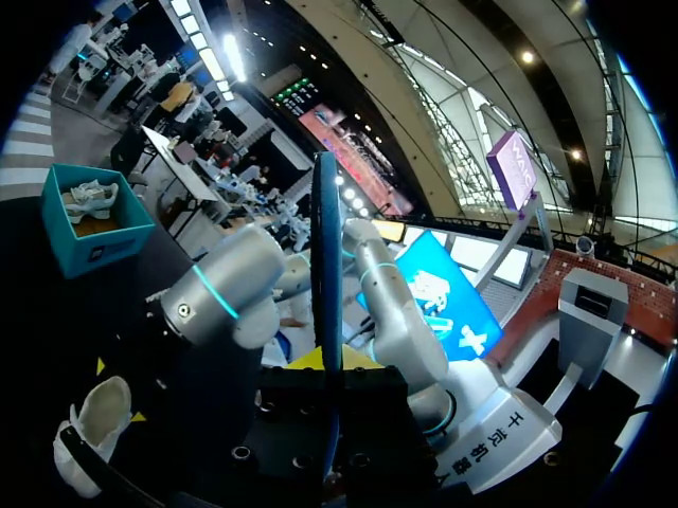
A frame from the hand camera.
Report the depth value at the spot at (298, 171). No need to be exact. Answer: It's about 5.97 m away.
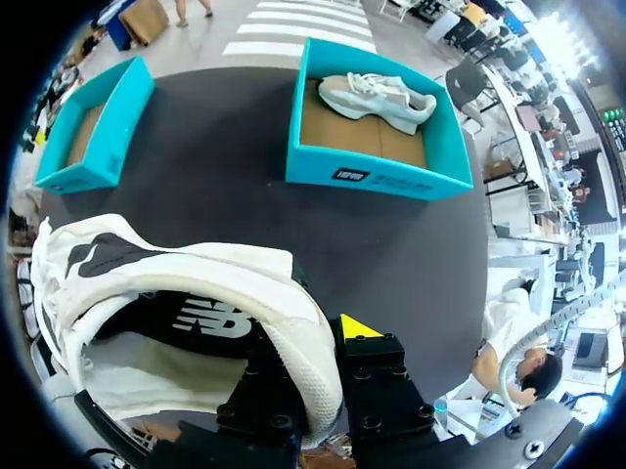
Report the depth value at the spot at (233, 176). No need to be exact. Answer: It's about 0.35 m away.
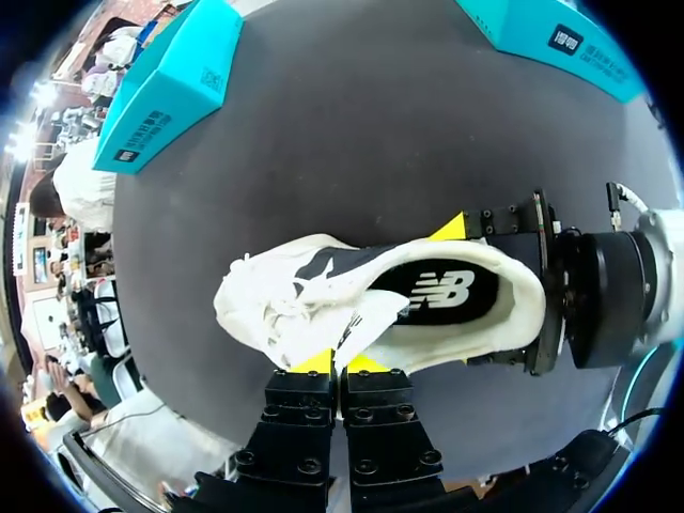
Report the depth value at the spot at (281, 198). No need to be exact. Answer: It's about 0.24 m away.
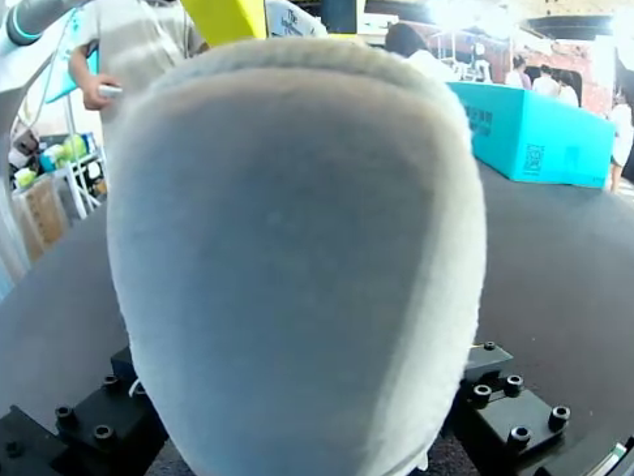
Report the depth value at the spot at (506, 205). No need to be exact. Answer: It's about 0.26 m away.
